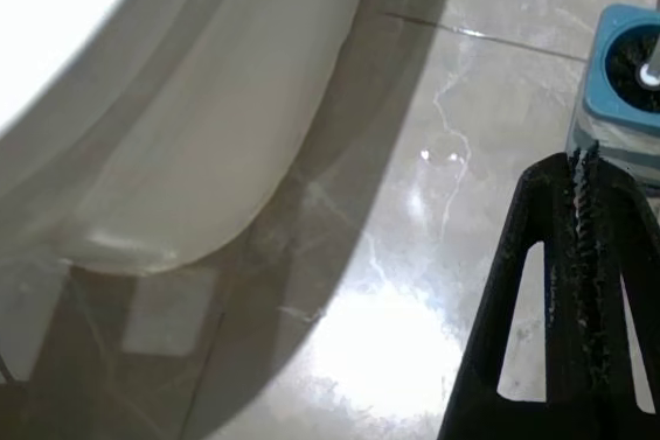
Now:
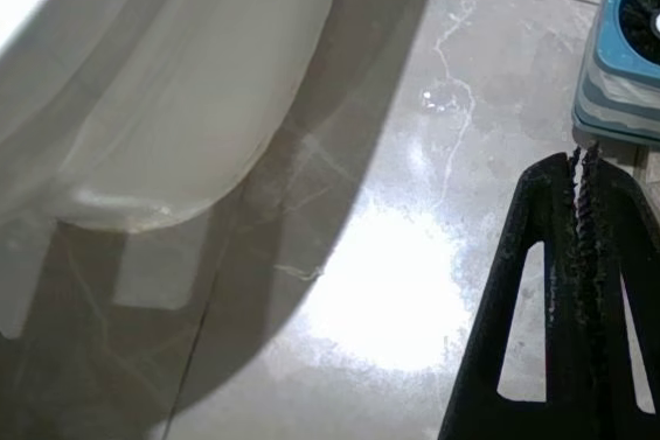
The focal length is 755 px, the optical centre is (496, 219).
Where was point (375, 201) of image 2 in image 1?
[376, 245]
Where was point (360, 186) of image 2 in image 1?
[361, 231]
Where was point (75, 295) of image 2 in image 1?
[83, 337]
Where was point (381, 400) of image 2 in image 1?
[380, 439]
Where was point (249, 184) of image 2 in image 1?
[255, 230]
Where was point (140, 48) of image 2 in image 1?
[167, 89]
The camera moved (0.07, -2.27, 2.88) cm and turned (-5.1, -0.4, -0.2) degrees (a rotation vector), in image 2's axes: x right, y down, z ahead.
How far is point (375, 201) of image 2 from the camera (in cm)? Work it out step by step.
Match in image 1: (376, 245)
Lens distortion: small
With the camera's turn undone = (376, 245) rotated by (5.1, 0.4, 0.2) degrees = (381, 177)
Parallax in y = 177 - 201 = -24 px
Pixels from centre = 177 - 219 = -42 px
Depth = (focal length · move down - pixels from centre · move ahead) / parallax = (755 · (-2.27) - (-42) · 2.88) / (-24) = (-1713.85 - (-120.96)) / (-24) = -1592.89 / (-24) = 66.4 cm
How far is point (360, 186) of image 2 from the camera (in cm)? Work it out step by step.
Match in image 1: (361, 231)
Lens distortion: small
With the camera's turn undone = (361, 231) rotated by (5.1, 0.4, 0.2) degrees = (366, 163)
Parallax in y = 163 - 186 = -23 px
Pixels from centre = 163 - 219 = -56 px
Depth = (focal length · move down - pixels from centre · move ahead) / parallax = (755 · (-2.27) - (-56) · 2.88) / (-23) = (-1713.85 - (-161.28)) / (-23) = -1552.57 / (-23) = 67.5 cm
